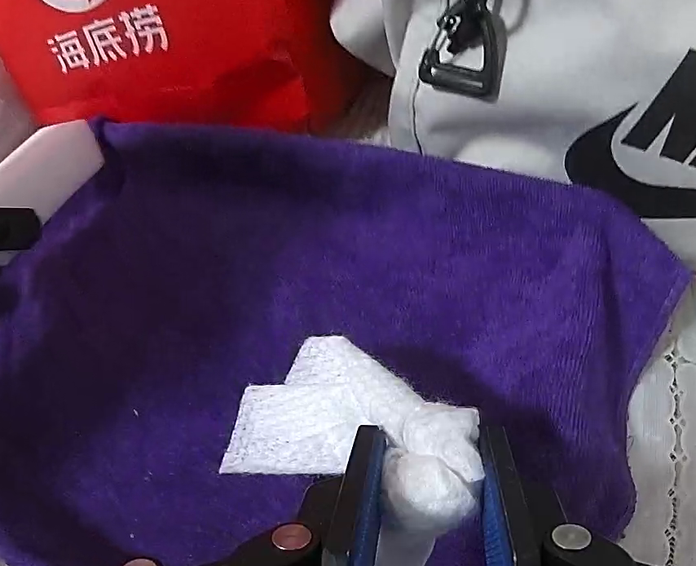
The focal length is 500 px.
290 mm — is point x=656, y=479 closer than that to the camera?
Yes.

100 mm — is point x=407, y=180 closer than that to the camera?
No.

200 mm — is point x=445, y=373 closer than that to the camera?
Yes.

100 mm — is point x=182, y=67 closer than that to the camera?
No.

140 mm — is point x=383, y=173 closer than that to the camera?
No.

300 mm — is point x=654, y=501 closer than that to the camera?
Yes.

